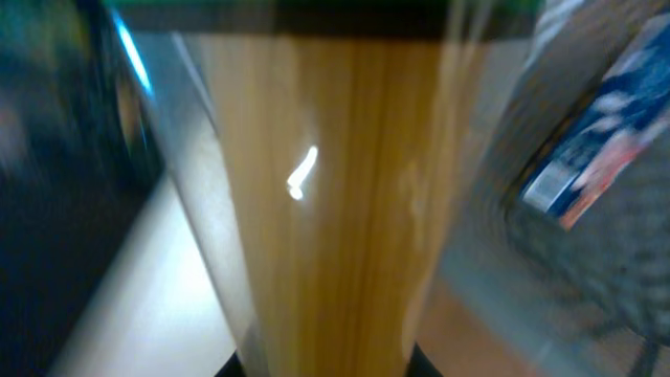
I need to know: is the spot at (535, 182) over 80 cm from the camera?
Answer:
no
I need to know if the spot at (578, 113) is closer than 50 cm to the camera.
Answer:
yes
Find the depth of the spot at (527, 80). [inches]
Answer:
~15.0 in
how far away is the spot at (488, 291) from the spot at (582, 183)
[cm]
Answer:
~20.3 cm
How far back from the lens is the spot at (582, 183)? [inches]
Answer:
~14.8 in
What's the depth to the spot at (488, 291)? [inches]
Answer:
~19.5 in
